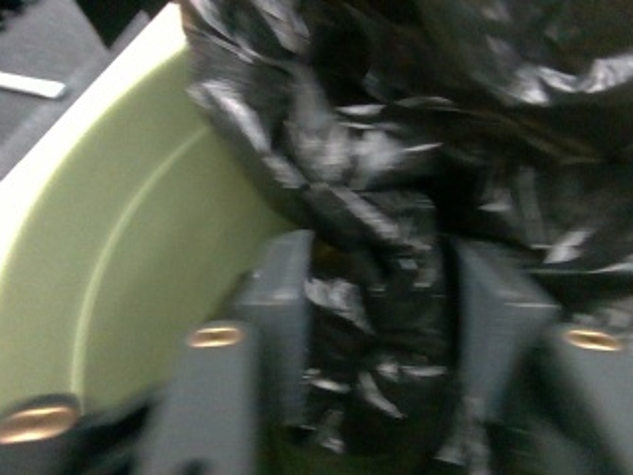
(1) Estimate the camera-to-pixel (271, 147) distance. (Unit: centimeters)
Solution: 10.6 centimeters.
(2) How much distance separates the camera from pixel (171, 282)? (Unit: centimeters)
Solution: 16.3 centimeters.
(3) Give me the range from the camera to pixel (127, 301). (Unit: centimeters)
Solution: 14.7 centimeters.
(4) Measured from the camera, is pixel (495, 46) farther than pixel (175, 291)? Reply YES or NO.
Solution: NO.
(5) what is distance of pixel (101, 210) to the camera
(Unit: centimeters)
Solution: 14.3 centimeters.
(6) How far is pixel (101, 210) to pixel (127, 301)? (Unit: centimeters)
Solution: 3.1 centimeters.
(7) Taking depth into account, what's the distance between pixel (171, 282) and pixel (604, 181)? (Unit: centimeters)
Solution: 14.2 centimeters.
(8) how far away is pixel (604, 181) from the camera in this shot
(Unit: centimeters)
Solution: 9.5 centimeters.
